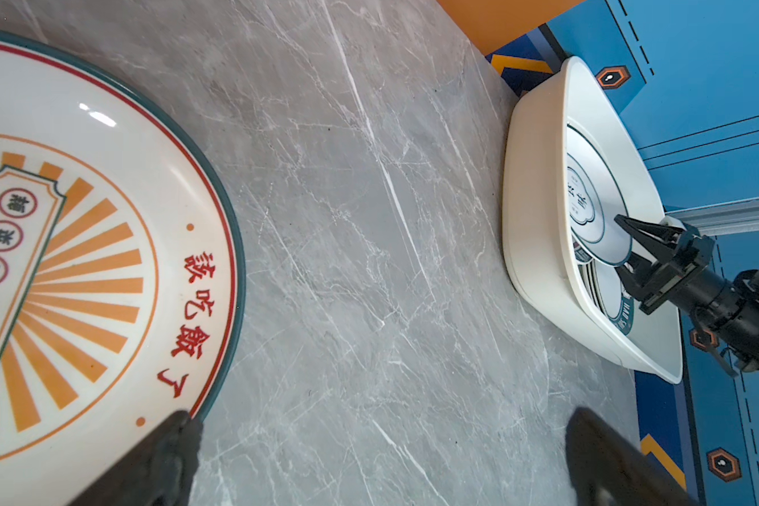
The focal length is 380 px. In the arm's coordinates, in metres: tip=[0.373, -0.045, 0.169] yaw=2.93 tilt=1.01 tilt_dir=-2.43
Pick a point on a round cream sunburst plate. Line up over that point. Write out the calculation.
Round cream sunburst plate: pixel (49, 284)
Going straight down, the gripper lands at: (182, 382)
Error right in the picture: about -0.058 m
Error up in the picture: about 0.042 m
Picture right, in the arm's axes = (cos(yaw), sin(yaw)) = (cos(2.93), sin(2.93)) = (-0.978, 0.210)
Picture up, in the arm's axes = (-sin(yaw), cos(yaw)) = (-0.210, -0.978)
Move = error right * picture right + error up * picture up = -0.058 * (-0.978, 0.210) + 0.042 * (-0.210, -0.978) = (0.048, -0.053) m
New position = tip + move = (0.373, -0.045) + (0.048, -0.053) = (0.421, -0.098) m
Distance to move = sqrt(0.048^2 + (-0.053)^2) = 0.072 m
Lined up before moving (within 0.02 m)? 0.072 >= 0.02, so no
